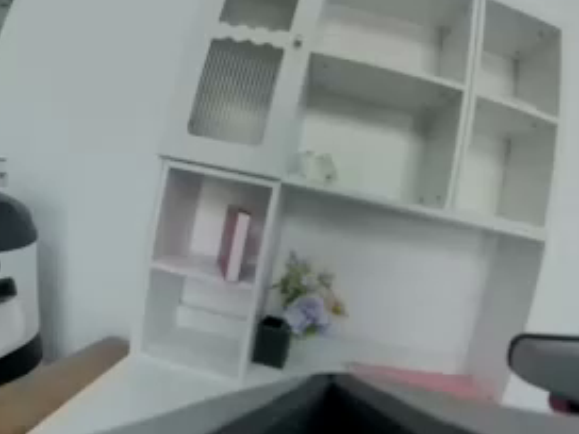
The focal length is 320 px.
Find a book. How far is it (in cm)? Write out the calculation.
Pixel: (237, 220)
Opposite edges: (228, 278), (240, 209)
Span in the image = sqrt((240 - 228)**2 + (278 - 209)**2) = 70 px
Real span ~ 15.7 cm
Depth = focal length * real span / span in the image = 320 * 15.7 / 70 = 71.8 cm
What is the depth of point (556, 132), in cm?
73.2
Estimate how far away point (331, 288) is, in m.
0.957
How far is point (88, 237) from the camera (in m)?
0.932
